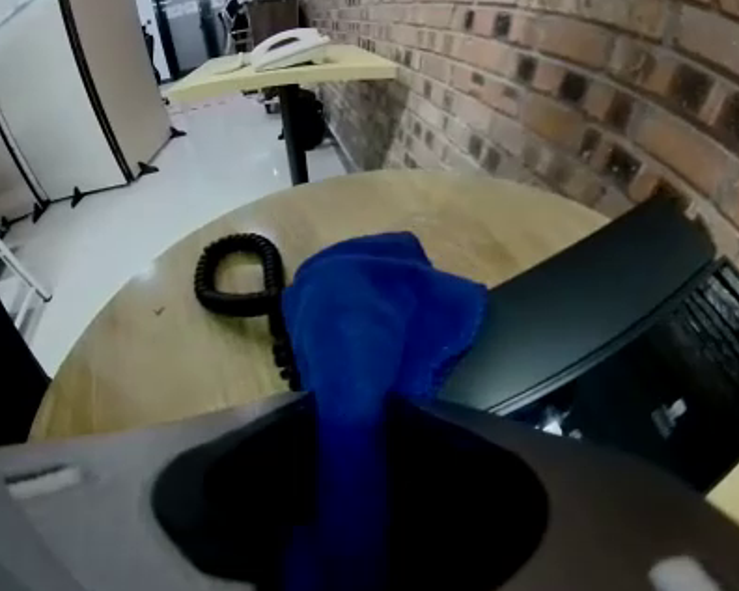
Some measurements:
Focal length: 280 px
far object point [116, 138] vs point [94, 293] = point [116, 138]
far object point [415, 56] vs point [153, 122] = point [153, 122]
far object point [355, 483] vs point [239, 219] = point [239, 219]
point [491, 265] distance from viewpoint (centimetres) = 21
